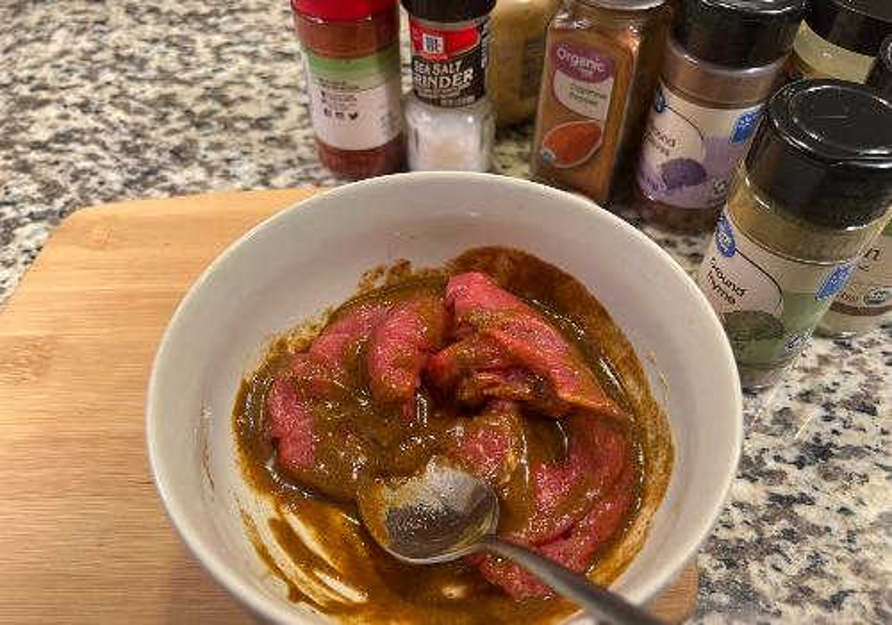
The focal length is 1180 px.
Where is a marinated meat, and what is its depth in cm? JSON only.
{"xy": [461, 415], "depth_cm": 39.3}
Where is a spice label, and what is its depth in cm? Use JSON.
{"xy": [766, 295], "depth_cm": 38.6}
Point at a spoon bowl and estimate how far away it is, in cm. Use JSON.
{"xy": [430, 513], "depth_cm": 36.4}
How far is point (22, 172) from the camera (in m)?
0.513
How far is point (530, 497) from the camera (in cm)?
37.0
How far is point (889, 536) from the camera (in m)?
0.386
